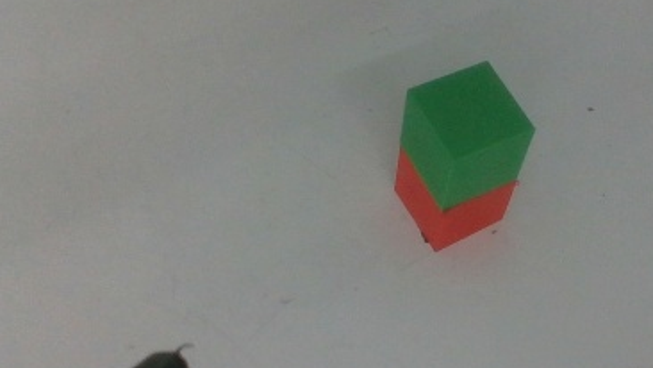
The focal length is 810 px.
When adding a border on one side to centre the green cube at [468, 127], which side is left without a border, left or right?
Left
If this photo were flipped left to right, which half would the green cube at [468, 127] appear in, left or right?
Left
